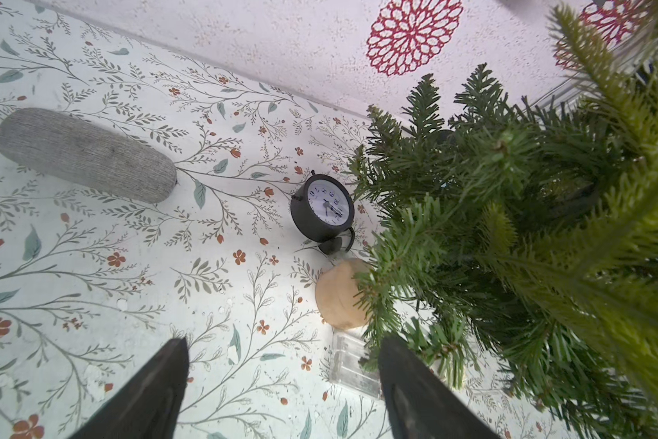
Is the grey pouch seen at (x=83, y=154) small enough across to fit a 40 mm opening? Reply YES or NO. NO
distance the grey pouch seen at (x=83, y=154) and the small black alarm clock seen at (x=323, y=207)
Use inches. about 10.7 in
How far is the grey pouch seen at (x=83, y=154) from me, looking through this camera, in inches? about 10.2 in
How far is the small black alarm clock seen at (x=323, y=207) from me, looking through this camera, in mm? about 357 mm
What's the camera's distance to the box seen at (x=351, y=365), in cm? about 31.4 cm
